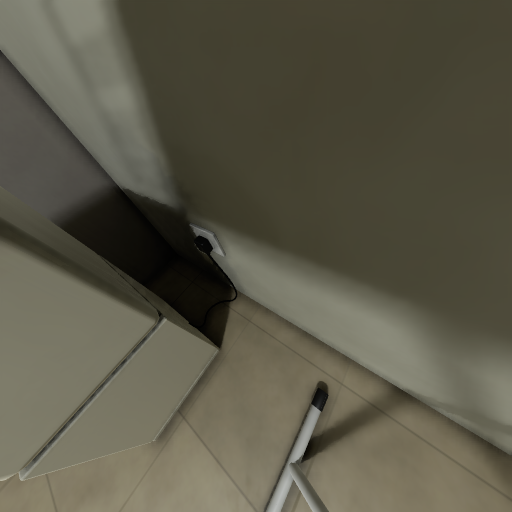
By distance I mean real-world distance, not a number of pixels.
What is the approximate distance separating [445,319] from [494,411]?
0.240 metres

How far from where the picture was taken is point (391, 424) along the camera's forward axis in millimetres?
416

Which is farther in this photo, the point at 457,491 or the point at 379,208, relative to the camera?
the point at 457,491

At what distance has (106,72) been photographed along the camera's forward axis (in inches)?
9.09

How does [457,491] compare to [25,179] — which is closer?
[457,491]

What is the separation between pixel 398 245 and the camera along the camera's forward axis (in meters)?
0.170

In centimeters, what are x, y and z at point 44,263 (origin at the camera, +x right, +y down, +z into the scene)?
(-21.8, 0.8, 19.0)

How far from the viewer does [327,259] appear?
24.7cm

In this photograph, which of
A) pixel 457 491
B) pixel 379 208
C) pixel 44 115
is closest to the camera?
pixel 379 208

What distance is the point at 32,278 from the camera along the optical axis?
0.185m

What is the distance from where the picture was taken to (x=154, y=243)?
77.3 centimetres

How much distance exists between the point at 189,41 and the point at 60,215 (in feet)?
2.049

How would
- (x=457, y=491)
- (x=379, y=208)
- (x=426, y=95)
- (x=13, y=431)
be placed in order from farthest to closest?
(x=457, y=491)
(x=13, y=431)
(x=379, y=208)
(x=426, y=95)

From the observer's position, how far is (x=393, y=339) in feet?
0.979

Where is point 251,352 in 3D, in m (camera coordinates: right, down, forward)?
(-0.014, 0.295, 0.562)

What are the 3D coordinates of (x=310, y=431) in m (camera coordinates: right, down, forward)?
(0.124, 0.399, 0.419)

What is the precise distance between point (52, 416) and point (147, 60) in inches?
17.69

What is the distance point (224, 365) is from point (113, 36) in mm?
666

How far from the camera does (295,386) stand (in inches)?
19.34

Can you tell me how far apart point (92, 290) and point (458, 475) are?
724 millimetres

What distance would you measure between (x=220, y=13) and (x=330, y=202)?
0.156 meters

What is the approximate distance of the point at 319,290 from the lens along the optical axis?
1.060 ft

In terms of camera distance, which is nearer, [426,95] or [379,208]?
[426,95]
